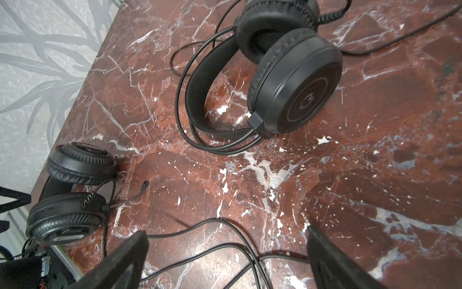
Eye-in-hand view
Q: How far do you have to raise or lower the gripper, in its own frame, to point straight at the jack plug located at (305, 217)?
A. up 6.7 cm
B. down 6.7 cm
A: B.
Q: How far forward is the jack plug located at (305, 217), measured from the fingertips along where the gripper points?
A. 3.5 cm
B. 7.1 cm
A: B.
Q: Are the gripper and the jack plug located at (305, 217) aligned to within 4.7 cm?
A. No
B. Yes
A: A.
